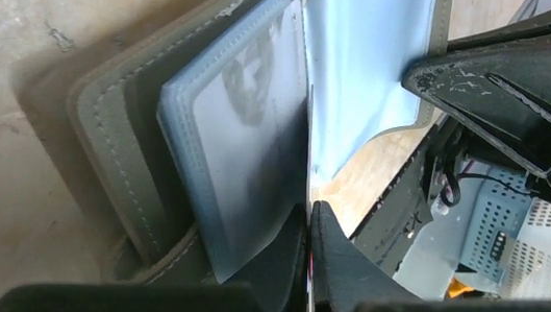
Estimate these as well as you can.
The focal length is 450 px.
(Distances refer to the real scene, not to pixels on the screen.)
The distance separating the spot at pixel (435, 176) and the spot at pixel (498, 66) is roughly 0.194 meters.
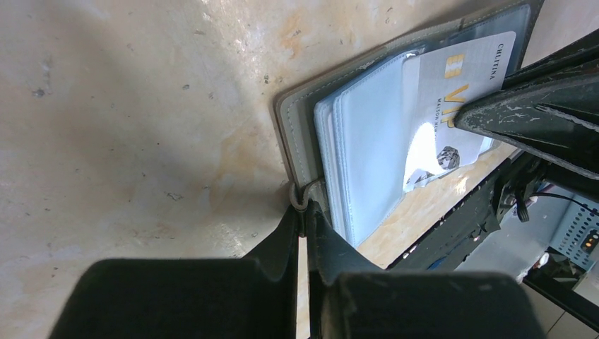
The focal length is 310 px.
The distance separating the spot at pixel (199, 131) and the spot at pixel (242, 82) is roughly 0.023 meters.
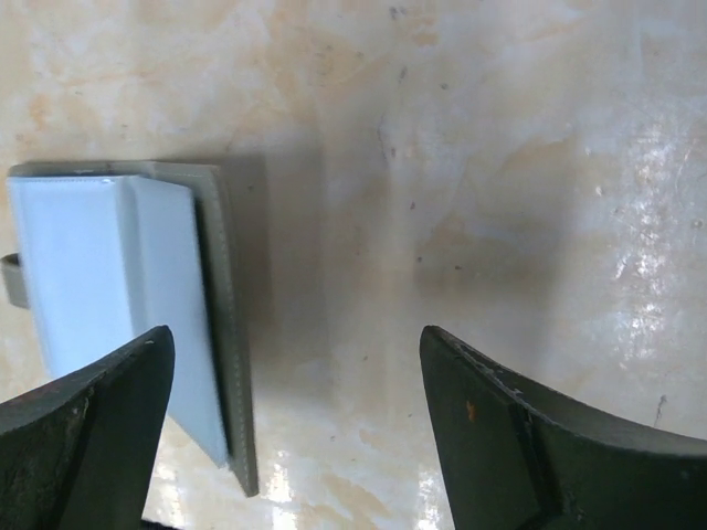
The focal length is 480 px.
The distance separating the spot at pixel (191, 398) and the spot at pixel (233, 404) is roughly 0.021 meters.
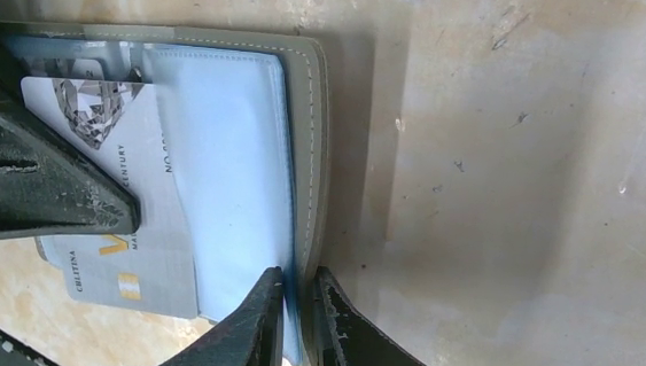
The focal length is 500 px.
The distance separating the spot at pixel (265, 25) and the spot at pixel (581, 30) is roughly 0.078 meters.
